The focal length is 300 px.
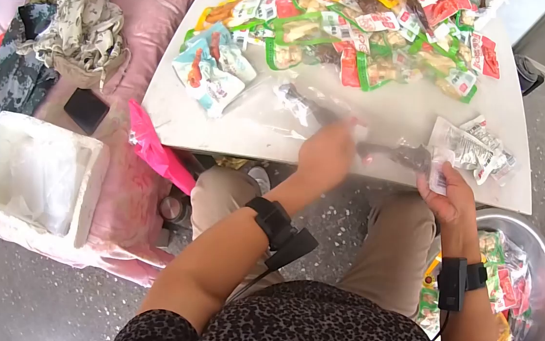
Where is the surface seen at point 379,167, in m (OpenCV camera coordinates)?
(0.151, -0.006, 0.406)

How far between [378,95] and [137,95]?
20.22 inches

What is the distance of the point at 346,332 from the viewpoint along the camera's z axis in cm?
22.6

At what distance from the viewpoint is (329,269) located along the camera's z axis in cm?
85.8

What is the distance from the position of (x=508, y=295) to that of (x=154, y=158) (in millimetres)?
1084

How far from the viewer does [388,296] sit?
1.431 ft

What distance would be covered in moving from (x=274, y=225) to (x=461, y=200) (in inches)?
10.30

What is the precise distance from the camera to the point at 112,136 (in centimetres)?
56.4

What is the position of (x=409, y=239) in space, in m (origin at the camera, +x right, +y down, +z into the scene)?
(0.226, 0.112, 0.445)

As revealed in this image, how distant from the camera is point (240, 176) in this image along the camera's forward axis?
53.3 centimetres

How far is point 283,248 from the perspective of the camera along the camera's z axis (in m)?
0.359

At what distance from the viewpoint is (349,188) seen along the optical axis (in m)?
0.927

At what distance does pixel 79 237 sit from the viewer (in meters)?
0.472

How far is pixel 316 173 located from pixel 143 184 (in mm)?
453

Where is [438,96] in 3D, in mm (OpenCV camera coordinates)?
(309, -153, 494)

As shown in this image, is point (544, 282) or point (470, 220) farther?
point (544, 282)

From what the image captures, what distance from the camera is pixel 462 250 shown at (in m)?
0.333

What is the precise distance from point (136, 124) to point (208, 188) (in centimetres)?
19.5

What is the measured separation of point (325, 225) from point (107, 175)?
2.096 ft
